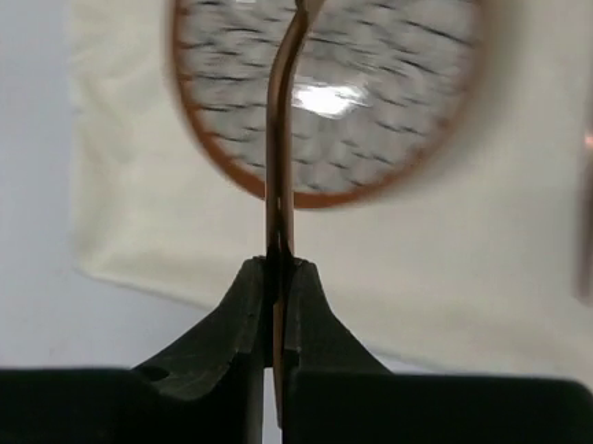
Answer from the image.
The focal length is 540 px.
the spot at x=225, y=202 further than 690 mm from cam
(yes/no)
no

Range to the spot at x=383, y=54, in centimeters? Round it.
Looks like 31 cm.

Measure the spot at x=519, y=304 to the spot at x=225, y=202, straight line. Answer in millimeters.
approx 208 mm

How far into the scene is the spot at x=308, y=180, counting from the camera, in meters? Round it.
Maybe 0.33 m.

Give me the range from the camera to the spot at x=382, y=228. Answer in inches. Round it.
That's 13 in.

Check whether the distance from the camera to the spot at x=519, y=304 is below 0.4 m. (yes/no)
yes

